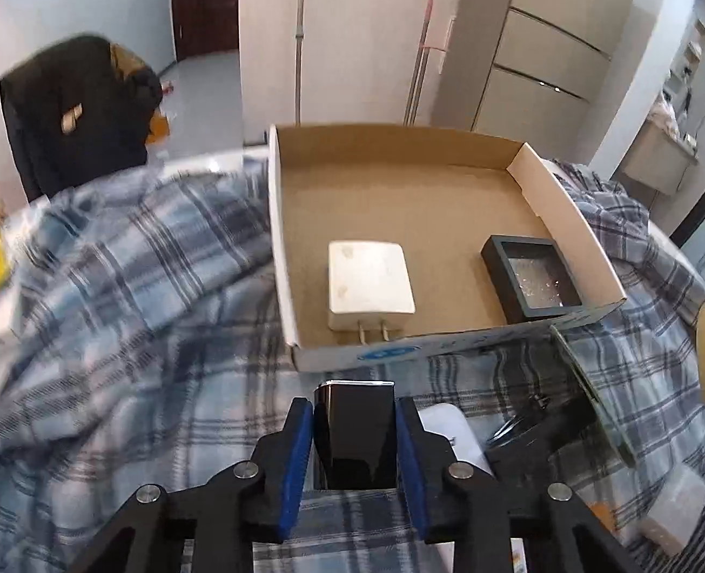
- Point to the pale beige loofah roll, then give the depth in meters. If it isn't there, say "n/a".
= n/a
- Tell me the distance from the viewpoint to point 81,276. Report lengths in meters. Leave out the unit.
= 0.174
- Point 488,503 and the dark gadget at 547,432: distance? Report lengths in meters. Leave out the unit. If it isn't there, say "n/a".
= 0.106
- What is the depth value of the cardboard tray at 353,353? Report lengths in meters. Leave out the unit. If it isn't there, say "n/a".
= 0.154
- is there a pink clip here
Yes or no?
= no
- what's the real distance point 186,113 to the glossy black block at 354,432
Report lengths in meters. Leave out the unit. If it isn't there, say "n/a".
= 2.559
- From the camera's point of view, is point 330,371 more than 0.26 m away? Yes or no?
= no
